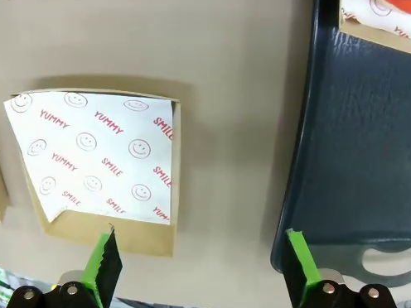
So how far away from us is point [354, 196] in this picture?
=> Its depth is about 23.9 cm.
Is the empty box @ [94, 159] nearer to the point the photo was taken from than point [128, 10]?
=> No.
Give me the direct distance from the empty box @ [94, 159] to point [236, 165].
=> Straight line: 11.9 cm.
